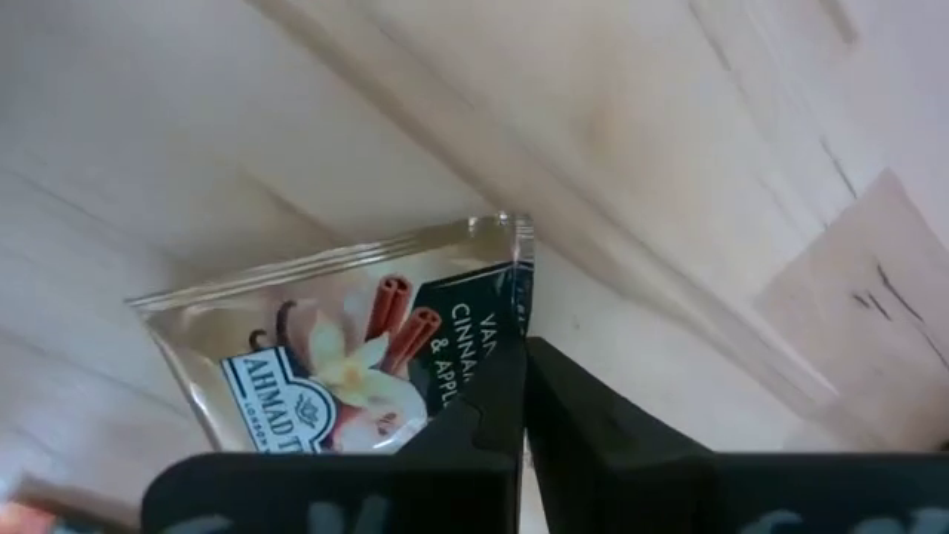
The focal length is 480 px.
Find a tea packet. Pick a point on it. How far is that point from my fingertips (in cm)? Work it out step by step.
Where the fingertips would meet: at (523, 352), depth ≈ 10.9 cm
Tea packet: at (323, 347), depth ≈ 10.2 cm
Forward = object depth − fingertip depth = 10.2 − 10.9 = -0.7 cm
Right of the fingertips ≈ -4.3 cm
Down from the fingertips ≈ -0.2 cm
Straight-line distance = √(forward² + right² + down²) = √((-0.7)² + (-4.3)² + (-0.2)²) = 4.4 cm
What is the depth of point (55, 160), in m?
0.084
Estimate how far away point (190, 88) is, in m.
0.084
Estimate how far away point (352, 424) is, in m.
0.108
